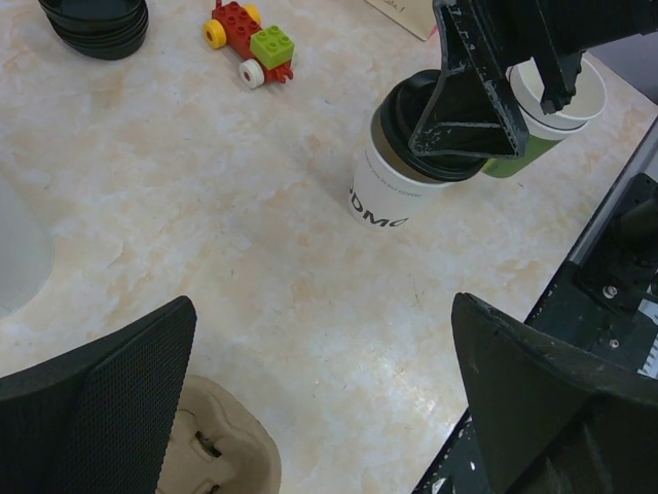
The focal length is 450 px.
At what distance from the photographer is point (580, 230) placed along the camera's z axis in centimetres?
49.9

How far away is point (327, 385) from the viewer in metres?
0.370

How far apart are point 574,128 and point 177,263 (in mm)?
371

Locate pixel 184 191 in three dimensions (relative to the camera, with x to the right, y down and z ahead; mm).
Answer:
(-134, -51, 408)

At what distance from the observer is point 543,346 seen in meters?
0.097

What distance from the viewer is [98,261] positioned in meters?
0.366

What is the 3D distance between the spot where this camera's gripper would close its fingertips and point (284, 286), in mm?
249

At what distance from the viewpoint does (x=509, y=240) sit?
1.547ft

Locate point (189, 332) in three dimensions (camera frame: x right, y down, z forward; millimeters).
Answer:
(-45, 28, 142)

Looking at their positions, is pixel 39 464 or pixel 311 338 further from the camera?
pixel 311 338

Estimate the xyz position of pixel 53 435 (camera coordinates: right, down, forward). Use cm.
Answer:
(-4.4, 3.0, 7.0)

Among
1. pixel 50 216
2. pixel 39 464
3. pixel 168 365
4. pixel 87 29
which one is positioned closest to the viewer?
pixel 39 464

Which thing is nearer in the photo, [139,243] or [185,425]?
[185,425]

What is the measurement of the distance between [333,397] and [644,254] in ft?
1.178

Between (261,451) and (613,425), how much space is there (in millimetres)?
238

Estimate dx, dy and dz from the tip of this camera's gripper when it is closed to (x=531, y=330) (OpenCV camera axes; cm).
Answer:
(5.2, 0.1, -4.0)

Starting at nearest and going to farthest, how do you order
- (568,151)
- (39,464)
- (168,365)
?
(39,464) < (168,365) < (568,151)

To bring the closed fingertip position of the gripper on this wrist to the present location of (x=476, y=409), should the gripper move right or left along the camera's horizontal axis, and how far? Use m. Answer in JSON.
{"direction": "right", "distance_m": 0.044}

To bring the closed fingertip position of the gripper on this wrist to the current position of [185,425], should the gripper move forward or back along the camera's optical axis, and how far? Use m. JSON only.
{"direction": "forward", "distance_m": 0.145}

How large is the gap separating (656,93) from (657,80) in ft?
0.062

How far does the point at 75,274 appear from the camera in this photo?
1.175 feet

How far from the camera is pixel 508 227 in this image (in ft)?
1.567

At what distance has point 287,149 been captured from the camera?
17.79 inches

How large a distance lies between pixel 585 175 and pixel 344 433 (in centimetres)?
41.8

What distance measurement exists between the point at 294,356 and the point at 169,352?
0.850 ft

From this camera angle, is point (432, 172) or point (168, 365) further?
point (432, 172)

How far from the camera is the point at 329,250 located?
0.419 m
